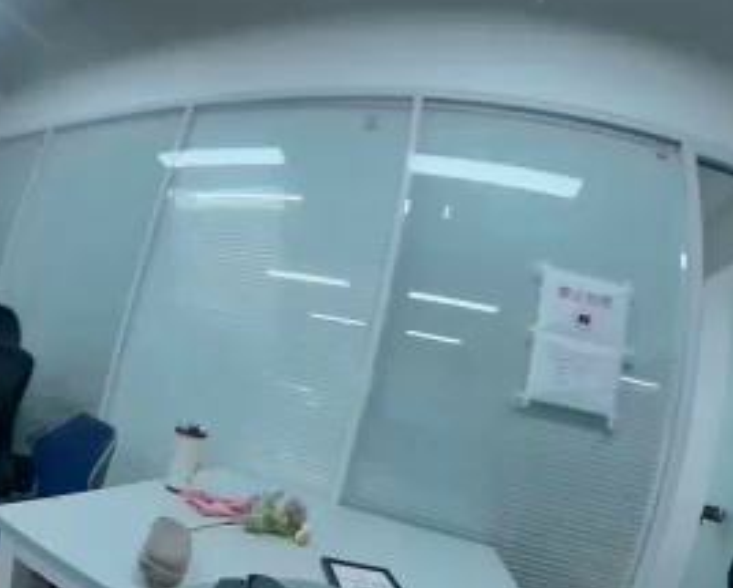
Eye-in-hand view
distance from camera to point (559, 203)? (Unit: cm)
155.5
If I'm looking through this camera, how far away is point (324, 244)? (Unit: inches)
63.3
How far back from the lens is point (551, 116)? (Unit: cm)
166.3
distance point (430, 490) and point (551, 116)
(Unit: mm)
1476
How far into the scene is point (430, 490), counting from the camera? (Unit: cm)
131.3
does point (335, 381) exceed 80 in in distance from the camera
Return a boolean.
false
